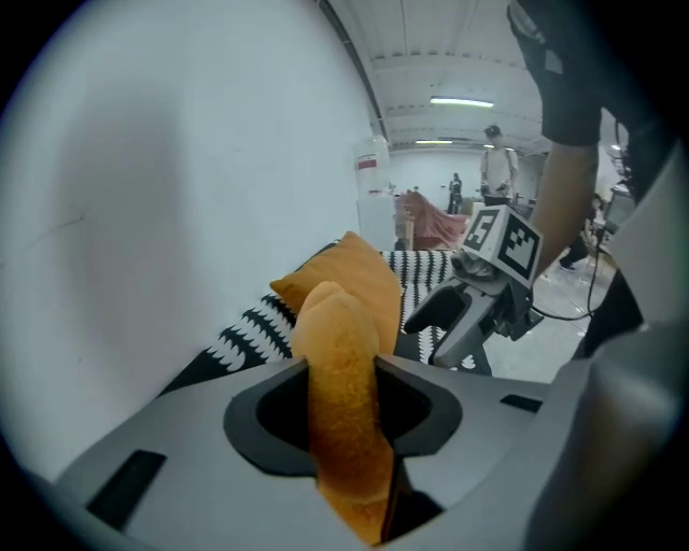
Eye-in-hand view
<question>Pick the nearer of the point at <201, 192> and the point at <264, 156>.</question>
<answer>the point at <201, 192></answer>
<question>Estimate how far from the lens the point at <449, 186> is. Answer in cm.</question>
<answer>454.8 centimeters, roughly.</answer>
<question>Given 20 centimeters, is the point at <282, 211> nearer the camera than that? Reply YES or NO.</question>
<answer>NO.</answer>
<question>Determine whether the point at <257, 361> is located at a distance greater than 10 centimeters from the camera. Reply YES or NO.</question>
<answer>YES.</answer>
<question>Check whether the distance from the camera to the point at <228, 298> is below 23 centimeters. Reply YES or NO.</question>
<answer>NO.</answer>
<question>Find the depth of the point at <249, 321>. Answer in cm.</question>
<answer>Depth: 31.6 centimeters.</answer>
